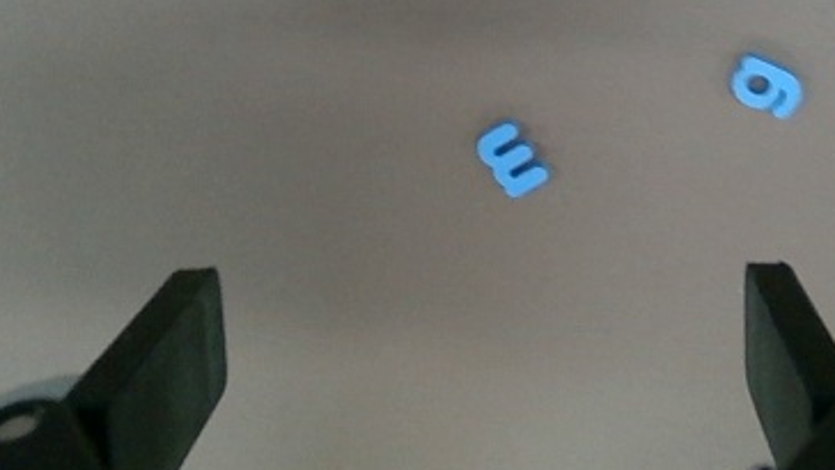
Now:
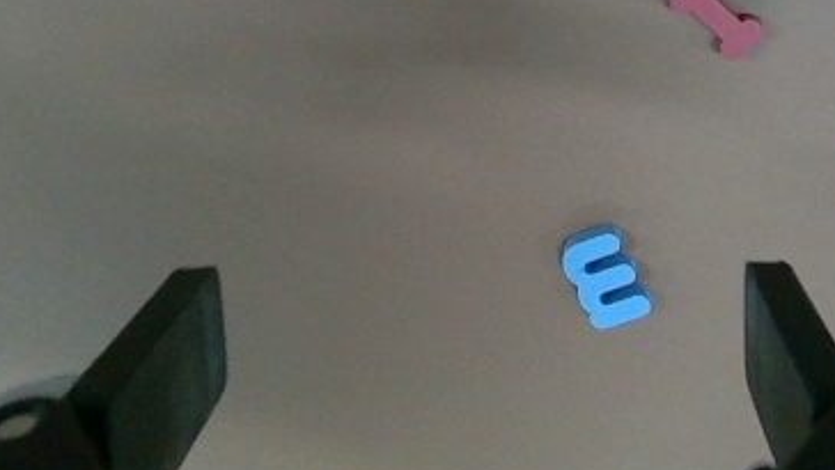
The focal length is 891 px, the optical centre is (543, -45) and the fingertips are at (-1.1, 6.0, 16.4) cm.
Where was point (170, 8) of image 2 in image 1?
[162, 2]
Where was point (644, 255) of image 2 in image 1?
[537, 137]
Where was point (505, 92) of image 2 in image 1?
[416, 32]
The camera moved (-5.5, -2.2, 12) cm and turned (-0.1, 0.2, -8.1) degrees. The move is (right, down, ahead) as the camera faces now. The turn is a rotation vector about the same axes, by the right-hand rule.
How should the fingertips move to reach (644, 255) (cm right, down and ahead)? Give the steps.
In image 1: (537, 137)
Lens distortion: small
Corrected for the turn = (537, 137) rotated by (0.1, -0.2, 8.1) degrees = (508, 133)
Disparity in x = 508 - 644 = -136 px
Pixels from centre = 508 - 543 = -35 px
Depth = (focal length * move right - pixels from centre * move ahead) / disparity = (891 * (-5.5) - (-35) * 12) / (-136) = (-4900.5 - (-420)) / (-136) = -4480.5 / (-136) = 32.9 cm
Right of the camera = (x - centre x) * depth / focal length = (644 - 543) * 32.9 / 891 = 3.7 cm
Down from the camera = (y - centre y) * depth / focal length = (255 - (-45)) * 32.9 / 891 = 11.1 cm
From the fingertips = (right, down, depth) - fingertips = (3.7, 11.1, 32.9) - (-1.1, 6.0, 16.4) = (4.8, 5.1, 16.5) cm
Between the fingers? no
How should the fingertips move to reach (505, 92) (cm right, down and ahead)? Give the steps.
In image 1: (416, 32)
Lens distortion: small
Corrected for the turn = (416, 32) rotated by (0.1, -0.2, 8.1) degrees = (403, 12)
Disparity in x = 403 - 505 = -102 px
Pixels from centre = 403 - 543 = -140 px
Depth = (focal length * move right - pixels from centre * move ahead) / disparity = (891 * (-5.5) - (-140) * 12) / (-102) = (-4900.5 - (-1680)) / (-102) = -3220.5 / (-102) = 31.6 cm
Right of the camera = (x - centre x) * depth / focal length = (505 - 543) * 31.6 / 891 = -1.3 cm
Down from the camera = (y - centre y) * depth / focal length = (92 - (-45)) * 31.6 / 891 = 4.9 cm
From the fingertips = (right, down, depth) - fingertips = (-1.3, 4.9, 31.6) - (-1.1, 6.0, 16.4) = (-0.2, -1.1, 15.2) cm
Between the fingers? no
